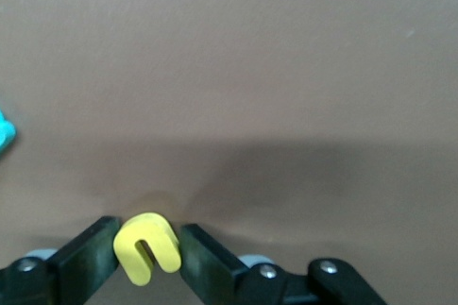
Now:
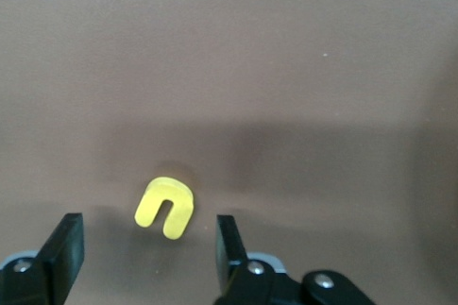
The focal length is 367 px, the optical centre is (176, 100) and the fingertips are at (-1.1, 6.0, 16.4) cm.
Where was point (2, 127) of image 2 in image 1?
[33, 124]
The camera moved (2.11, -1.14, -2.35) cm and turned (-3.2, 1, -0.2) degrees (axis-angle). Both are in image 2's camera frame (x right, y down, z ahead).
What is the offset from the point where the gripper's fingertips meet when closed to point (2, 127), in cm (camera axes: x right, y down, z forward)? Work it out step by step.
Match in image 1: (33, 124)
Lens distortion: small
Corrected for the turn = (33, 124) rotated by (3.2, -1, 0.2) degrees = (26, 103)
Parallax in x = 26 − 2 = 24 px
Pixels from centre = 26 − 176 = -150 px
Depth = (focal length × move right − pixels from centre × move ahead) ÷ parallax = (367 × 2.11 − (-150) × (-2.35)) ÷ 24 = (774.37 − 352.5) ÷ 24 = 421.87 ÷ 24 = 17.6 cm
Right of the camera = (x − centre x) × depth ÷ focal length = (2 − 176) × 17.6 ÷ 367 = -8.3 cm
Down from the camera = (y − centre y) × depth ÷ focal length = (127 − 100) × 17.6 ÷ 367 = 1.3 cm
From the fingertips = (right, down, depth) − fingertips = (-8.3, 1.3, 17.6) − (-1.1, 6.0, 16.4) = (-7.2, -4.7, 1.2) cm
Between the fingers? no
